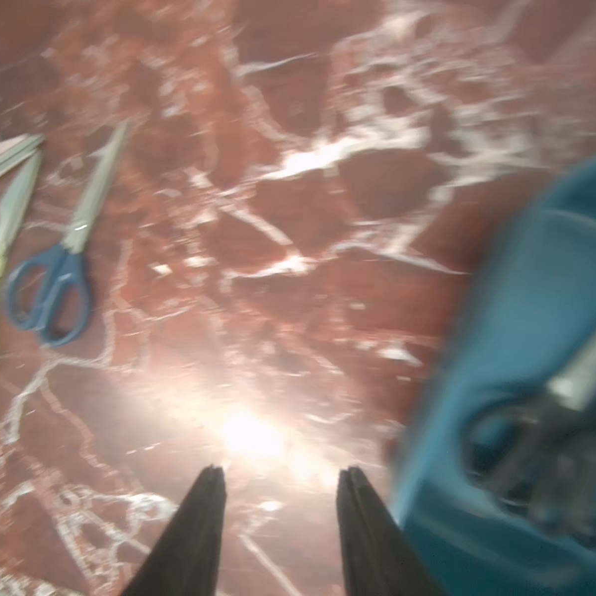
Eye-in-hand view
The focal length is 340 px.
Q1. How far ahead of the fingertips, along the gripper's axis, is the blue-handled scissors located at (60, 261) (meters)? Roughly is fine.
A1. Something like 0.17 m.

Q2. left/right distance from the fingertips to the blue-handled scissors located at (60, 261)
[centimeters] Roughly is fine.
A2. Just about 17 cm to the left.

